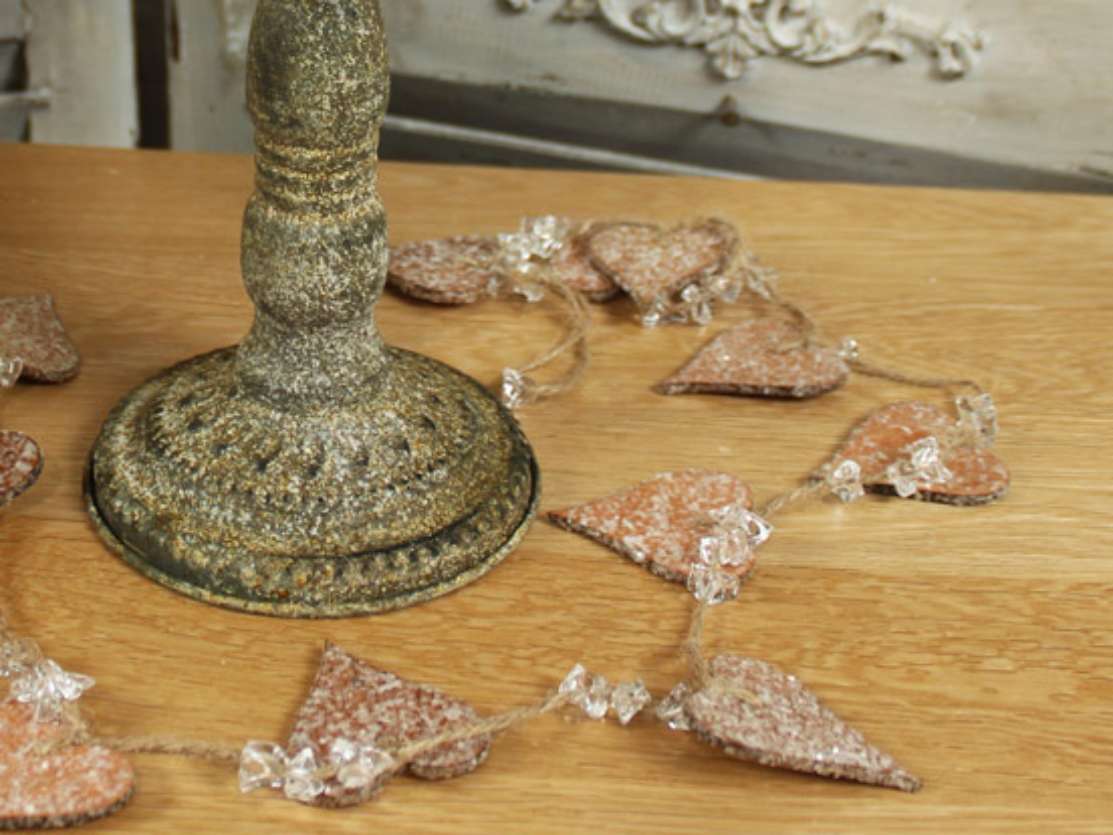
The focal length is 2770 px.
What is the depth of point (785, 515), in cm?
76.7
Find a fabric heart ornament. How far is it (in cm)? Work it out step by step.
Pixel: (783, 725)
Opposite edges: (700, 686), (920, 787)
Size in pixels = √((920 - 700)² + (787 - 686)²) = 242 px
True size ≈ 6.0 cm
Depth = focal length × true size / size in pixels = 2770 × 6.0 / 242 = 68.7 cm
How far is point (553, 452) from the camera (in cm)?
79.6
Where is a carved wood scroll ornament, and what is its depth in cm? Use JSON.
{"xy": [734, 17], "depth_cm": 99.7}
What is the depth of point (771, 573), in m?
0.744
